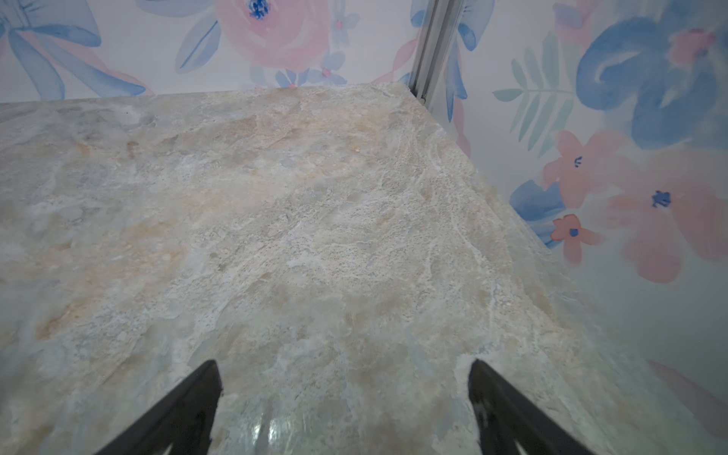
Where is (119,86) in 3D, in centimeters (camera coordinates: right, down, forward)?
(-29.7, -17.2, 33.0)

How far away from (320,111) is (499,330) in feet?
1.036

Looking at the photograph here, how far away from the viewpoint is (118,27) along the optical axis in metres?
0.294

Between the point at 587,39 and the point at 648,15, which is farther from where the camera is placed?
the point at 587,39

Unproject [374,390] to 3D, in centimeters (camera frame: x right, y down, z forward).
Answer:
(1.6, 9.4, 15.8)

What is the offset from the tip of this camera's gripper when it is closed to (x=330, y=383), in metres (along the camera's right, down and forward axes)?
(-0.011, 0.040, 0.064)

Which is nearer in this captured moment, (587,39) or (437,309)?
(437,309)

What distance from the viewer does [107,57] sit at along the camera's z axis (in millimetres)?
309

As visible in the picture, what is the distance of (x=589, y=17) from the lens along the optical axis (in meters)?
0.214

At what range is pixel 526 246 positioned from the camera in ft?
0.785

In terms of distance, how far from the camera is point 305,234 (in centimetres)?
22.6

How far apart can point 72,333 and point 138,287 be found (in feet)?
0.132

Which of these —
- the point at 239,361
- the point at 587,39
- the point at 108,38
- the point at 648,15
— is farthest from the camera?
the point at 108,38

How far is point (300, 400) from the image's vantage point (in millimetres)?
152

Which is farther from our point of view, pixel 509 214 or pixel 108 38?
pixel 108 38

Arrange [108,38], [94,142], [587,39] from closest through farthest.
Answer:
[587,39] < [94,142] < [108,38]

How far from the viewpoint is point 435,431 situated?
0.148 m

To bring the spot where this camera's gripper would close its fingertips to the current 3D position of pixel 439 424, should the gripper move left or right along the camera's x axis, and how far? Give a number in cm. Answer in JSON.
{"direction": "right", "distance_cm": 5.3}

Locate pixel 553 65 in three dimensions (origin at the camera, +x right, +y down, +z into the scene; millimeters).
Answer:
(199, -147, 246)

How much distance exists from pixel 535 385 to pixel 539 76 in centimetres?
26.7

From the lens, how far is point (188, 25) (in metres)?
0.310

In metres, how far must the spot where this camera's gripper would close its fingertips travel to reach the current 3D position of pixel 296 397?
0.079

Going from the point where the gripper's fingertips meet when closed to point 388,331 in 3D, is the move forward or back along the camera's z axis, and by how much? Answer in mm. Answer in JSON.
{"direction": "forward", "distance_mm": 86}

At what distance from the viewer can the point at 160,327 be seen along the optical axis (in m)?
0.170

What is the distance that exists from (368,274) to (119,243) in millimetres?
201

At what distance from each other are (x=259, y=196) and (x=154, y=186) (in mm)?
99

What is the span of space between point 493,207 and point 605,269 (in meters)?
0.103
